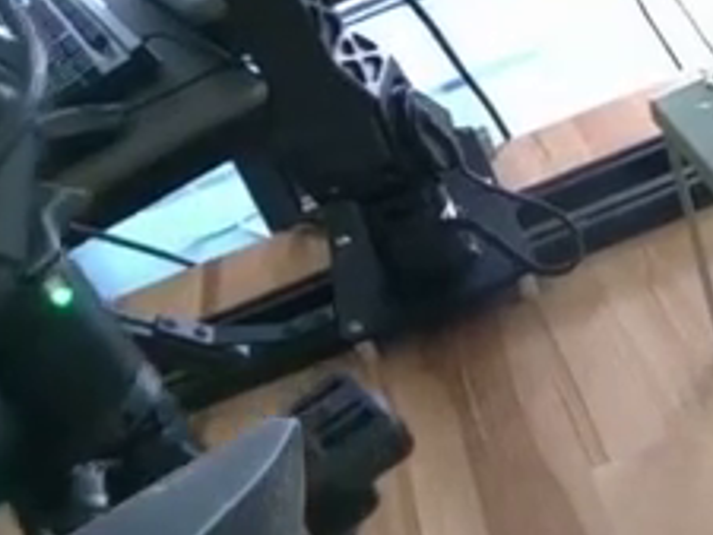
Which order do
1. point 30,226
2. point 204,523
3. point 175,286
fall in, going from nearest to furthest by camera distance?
1. point 204,523
2. point 30,226
3. point 175,286

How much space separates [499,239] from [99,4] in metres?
0.743

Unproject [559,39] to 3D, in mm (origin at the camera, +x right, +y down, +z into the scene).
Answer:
(601, -670, 2966)

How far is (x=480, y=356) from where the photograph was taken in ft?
1.963

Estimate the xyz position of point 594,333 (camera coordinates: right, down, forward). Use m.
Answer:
(0.136, 0.038, 0.573)

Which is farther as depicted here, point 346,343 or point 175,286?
point 175,286

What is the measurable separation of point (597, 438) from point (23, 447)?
0.957ft

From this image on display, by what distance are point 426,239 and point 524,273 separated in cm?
6.4

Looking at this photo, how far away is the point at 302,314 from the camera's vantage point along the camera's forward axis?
2.311 ft

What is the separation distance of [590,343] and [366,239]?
18.7 centimetres

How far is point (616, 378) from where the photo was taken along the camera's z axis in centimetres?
53.7

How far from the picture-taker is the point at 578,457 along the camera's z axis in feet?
1.648

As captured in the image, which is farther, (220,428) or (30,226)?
(220,428)

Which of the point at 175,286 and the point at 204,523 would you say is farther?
the point at 175,286

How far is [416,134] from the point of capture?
595mm

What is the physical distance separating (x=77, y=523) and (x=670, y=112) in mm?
285

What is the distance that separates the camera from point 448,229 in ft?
2.068

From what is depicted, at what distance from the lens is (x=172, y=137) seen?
2.986ft

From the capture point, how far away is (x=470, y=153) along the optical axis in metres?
0.724

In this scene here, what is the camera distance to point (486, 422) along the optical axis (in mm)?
551

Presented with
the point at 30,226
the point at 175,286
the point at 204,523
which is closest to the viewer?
the point at 204,523

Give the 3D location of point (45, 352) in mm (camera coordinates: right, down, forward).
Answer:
(-92, 26, 323)

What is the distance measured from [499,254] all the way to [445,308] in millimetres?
49
